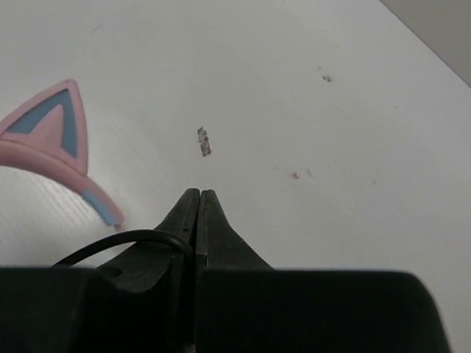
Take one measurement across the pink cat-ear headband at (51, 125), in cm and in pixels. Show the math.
Physical span ≈ 5.3 cm
Edges: (32, 172), (70, 80)
Span in the image = √((70 - 32)² + (172 - 80)²) = 100 px
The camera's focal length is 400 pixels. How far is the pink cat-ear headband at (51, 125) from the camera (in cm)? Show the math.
Distance = focal length × physical span / span in the image = 400 × 5.3 / 100 = 21.2 cm
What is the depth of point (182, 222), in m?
0.106
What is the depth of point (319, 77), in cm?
46.3
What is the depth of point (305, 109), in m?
0.446
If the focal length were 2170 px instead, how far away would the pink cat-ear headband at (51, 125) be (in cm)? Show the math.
Distance = focal length × physical span / span in the image = 2170 × 5.3 / 100 = 115.0 cm
